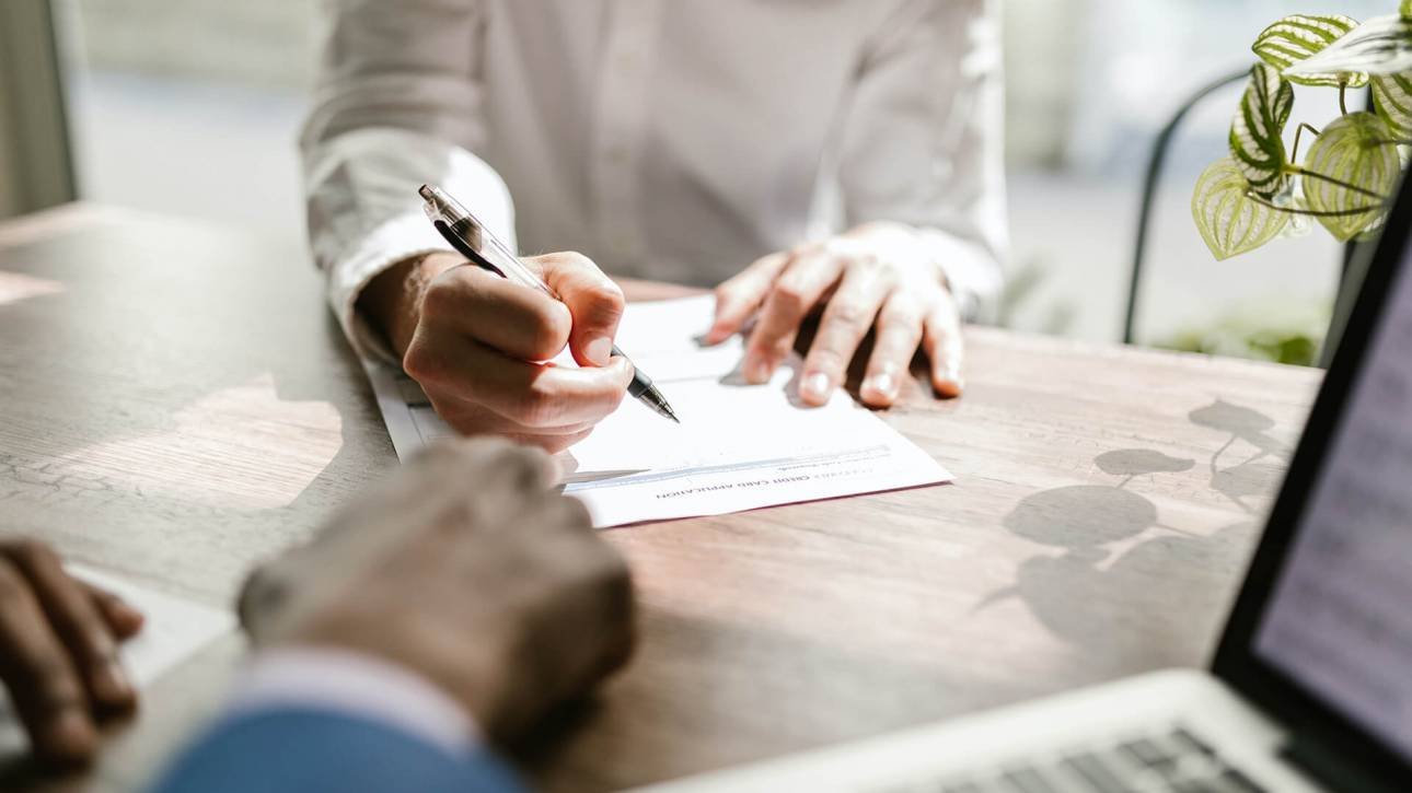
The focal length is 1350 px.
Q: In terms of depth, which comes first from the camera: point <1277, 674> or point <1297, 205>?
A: Point <1277, 674>
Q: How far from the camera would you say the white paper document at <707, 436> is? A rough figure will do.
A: 56 cm
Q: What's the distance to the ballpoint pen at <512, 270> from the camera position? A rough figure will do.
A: 54 cm
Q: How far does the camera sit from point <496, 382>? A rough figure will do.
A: 52 cm
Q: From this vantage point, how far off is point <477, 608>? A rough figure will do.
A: 35 cm
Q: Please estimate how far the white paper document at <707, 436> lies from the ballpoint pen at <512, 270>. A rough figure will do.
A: 10 cm
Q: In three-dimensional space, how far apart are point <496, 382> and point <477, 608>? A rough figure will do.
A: 18 cm
